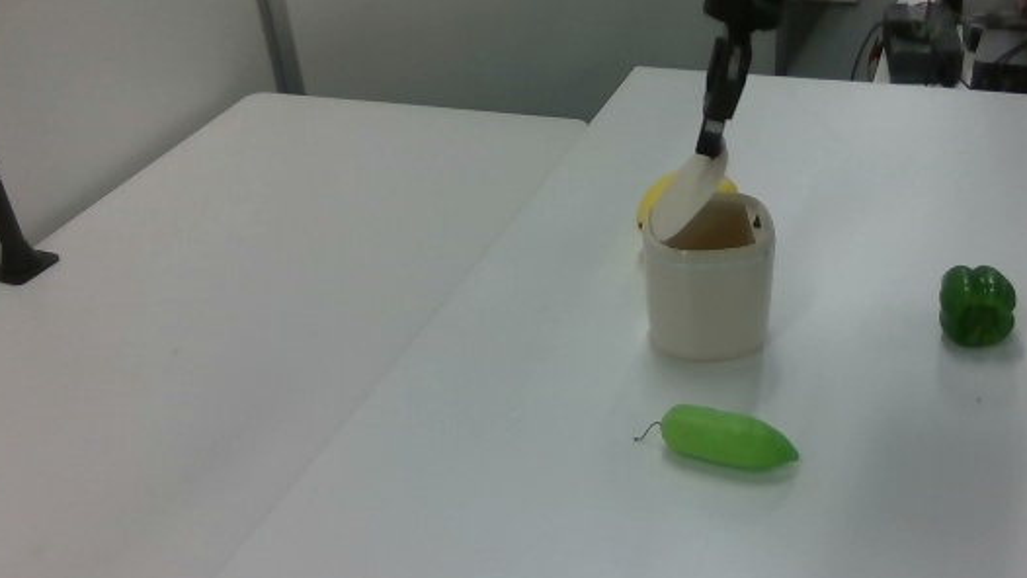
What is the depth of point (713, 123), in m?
1.147
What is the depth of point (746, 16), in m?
1.068
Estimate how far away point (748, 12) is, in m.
1.067
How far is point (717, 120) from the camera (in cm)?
113.7
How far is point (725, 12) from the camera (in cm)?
107.3
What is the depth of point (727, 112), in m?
1.117
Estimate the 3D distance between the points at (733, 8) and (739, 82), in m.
0.066
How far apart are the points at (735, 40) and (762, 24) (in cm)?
2.8
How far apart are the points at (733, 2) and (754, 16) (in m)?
0.023
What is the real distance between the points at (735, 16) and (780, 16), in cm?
4.5
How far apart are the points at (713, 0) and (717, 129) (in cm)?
12.2
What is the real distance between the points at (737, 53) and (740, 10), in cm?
3.7
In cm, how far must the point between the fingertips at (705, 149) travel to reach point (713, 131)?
2.7
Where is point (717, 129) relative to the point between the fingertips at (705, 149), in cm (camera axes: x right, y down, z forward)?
0.8, -1.4, -2.5
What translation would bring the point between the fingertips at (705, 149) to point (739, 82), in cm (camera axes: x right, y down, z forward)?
1.9, -4.1, -9.4
